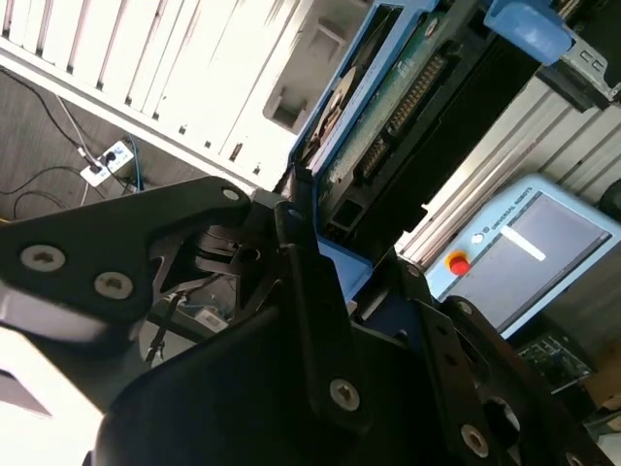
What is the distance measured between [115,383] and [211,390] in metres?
0.02

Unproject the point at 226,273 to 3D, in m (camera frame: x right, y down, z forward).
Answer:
(-0.023, 0.012, 0.109)

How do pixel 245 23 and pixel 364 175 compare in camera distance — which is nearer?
pixel 364 175

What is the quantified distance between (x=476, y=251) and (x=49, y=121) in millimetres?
1526

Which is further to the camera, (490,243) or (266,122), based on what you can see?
(490,243)

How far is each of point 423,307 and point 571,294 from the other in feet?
6.80

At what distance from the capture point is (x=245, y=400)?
6.4 cm

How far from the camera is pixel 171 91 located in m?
0.52

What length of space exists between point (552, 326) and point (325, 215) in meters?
2.14

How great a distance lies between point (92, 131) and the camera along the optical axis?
142.0cm

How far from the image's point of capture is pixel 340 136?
148 mm

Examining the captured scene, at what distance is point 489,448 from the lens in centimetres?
6.9

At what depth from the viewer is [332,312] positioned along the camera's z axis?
0.08 m

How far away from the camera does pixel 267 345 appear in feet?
0.25

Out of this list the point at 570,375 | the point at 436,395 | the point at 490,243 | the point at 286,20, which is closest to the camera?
the point at 436,395

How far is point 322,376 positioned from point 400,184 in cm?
7.3

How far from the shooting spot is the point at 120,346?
0.07 meters

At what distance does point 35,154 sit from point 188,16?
1355mm

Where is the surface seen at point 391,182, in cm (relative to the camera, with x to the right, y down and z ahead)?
(2.6, -1.5, 12.1)

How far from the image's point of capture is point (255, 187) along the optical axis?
1.971ft

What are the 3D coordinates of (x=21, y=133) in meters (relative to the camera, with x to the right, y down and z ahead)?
(-1.082, -0.368, 1.435)

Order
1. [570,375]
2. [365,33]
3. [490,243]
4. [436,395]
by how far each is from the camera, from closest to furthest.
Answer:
1. [436,395]
2. [365,33]
3. [490,243]
4. [570,375]
